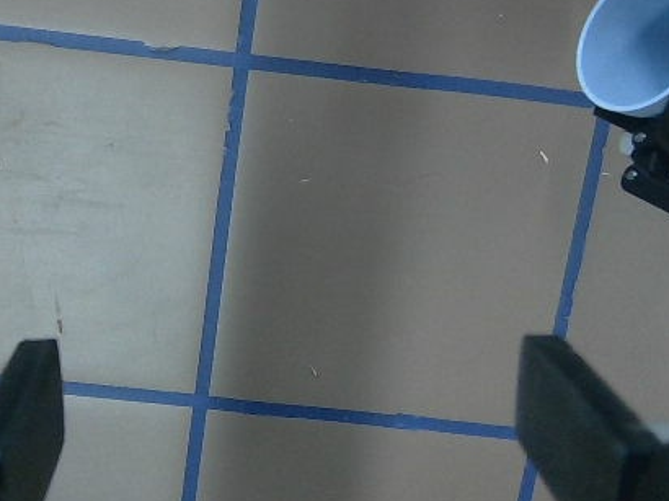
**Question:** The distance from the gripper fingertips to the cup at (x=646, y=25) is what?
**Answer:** 30.1 centimetres.

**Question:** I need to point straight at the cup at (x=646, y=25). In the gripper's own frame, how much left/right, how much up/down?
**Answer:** 18.3 centimetres to the right, then 6.3 centimetres up.

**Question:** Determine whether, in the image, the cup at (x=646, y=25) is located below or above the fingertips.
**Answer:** Above.

